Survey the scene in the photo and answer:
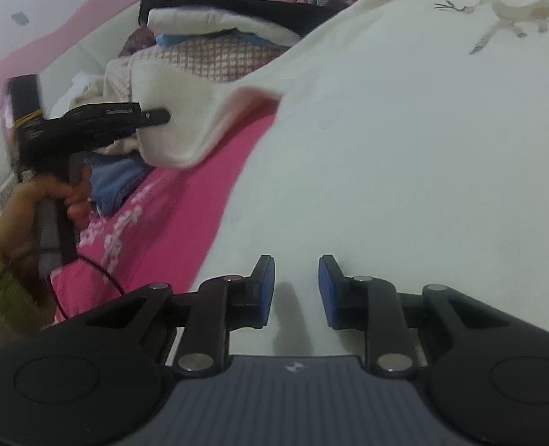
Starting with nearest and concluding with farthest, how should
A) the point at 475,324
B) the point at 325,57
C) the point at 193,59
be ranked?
the point at 475,324 < the point at 325,57 < the point at 193,59

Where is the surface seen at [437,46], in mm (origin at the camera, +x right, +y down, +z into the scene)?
(137, -148, 231)

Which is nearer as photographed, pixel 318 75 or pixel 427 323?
pixel 427 323

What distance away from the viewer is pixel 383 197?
170mm

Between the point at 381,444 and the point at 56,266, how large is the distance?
0.315m

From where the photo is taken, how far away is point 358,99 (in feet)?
0.824

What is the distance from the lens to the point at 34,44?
94.4cm

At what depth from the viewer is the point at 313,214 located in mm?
194

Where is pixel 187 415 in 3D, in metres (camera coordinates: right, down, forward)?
(-0.015, 0.032, 0.048)

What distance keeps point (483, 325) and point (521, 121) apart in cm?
12.6

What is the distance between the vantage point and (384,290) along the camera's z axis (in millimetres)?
93

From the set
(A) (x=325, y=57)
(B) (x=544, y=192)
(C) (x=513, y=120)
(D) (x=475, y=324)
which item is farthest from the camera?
(A) (x=325, y=57)

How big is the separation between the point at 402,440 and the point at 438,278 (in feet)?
0.309

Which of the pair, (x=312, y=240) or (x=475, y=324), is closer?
(x=475, y=324)

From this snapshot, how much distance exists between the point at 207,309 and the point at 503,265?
0.345ft

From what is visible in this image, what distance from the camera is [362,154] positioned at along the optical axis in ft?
0.671

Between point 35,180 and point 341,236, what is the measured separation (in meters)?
0.260

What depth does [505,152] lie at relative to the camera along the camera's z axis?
0.132 m

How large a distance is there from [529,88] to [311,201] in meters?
0.152

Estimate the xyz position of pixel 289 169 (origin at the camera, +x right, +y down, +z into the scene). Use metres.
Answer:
(0.011, -0.039, 0.244)

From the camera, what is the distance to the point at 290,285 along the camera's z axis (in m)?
0.163

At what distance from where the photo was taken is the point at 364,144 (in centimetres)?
20.8

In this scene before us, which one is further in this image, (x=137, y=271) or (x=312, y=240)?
(x=137, y=271)
